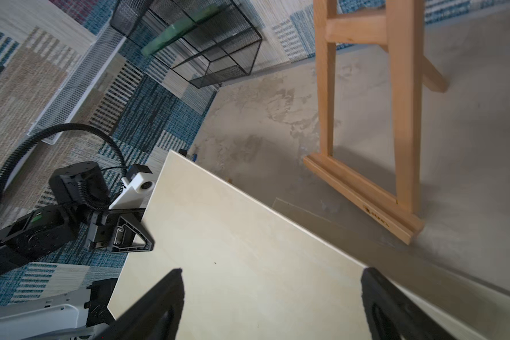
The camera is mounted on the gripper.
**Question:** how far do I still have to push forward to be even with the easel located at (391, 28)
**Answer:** 0.106 meters

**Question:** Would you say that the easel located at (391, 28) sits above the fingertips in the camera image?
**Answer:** Yes

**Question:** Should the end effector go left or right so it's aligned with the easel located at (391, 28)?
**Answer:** Right

